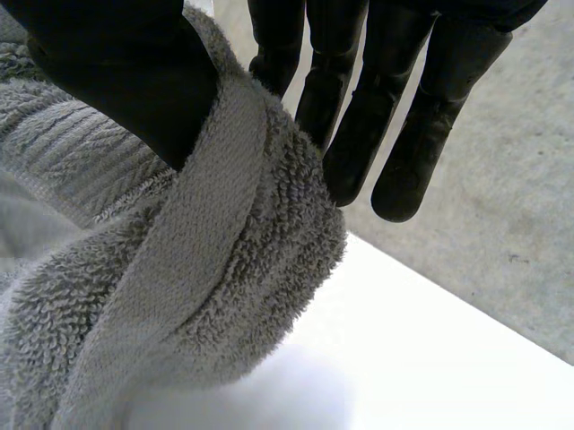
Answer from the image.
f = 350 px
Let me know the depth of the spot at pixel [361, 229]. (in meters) 0.675 m
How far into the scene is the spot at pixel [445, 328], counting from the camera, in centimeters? 50.3 cm
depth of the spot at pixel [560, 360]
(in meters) 0.543 m
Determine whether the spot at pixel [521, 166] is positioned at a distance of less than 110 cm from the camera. yes
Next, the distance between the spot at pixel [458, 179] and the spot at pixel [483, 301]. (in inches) 8.3 in
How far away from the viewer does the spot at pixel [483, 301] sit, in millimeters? 594 mm
